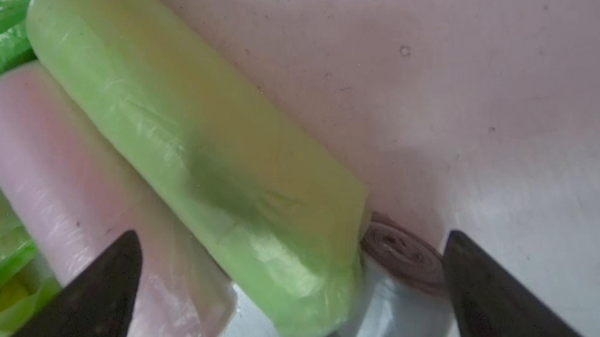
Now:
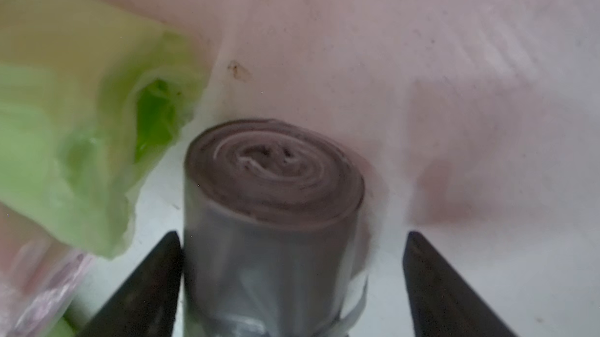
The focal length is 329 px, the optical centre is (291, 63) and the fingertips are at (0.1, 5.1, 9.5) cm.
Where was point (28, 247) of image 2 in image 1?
[218, 308]
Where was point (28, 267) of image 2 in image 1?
[215, 321]
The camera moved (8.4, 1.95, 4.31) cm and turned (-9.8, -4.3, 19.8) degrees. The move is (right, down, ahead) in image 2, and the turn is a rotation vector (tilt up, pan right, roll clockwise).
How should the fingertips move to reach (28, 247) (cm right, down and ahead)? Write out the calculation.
Match in image 1: (218, 308)
Lens distortion: small
With the camera's turn undone = (218, 308) rotated by (9.8, 4.3, -19.8) degrees = (318, 235)
Shift in x = 318 - 28 = 290 px
Pixels from centre = 318 - 291 = 27 px
Depth = (focal length * move right - pixels from centre * move ahead) / shift = (329 * 8.4 - 27 * 4.31) / 290 = (2763.6 - 116.37) / 290 = 2647.23 / 290 = 9.1 cm
Right of the camera ~ -7.3 cm
Down from the camera ~ 4.8 cm
From the fingertips = (right, down, depth) - fingertips = (-7.3, 4.8, 9.1) - (0.1, 5.1, 9.5) = (-7.4, -0.3, -0.4) cm
If I closed now, would that point be between the fingertips? no
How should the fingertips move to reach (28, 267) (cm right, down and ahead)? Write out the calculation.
Match in image 1: (215, 321)
Lens distortion: small
With the camera's turn undone = (215, 321) rotated by (9.8, 4.3, -19.8) degrees = (319, 245)
Shift in x = 319 - 28 = 291 px
Pixels from centre = 319 - 291 = 28 px
Depth = (focal length * move right - pixels from centre * move ahead) / shift = (329 * 8.4 - 28 * 4.31) / 291 = (2763.6 - 120.68) / 291 = 2642.92 / 291 = 9.1 cm
Right of the camera ~ -7.3 cm
Down from the camera ~ 5.3 cm
From the fingertips = (right, down, depth) - fingertips = (-7.3, 5.3, 9.1) - (0.1, 5.1, 9.5) = (-7.4, 0.2, -0.4) cm
If I closed now, would that point be between the fingertips? no
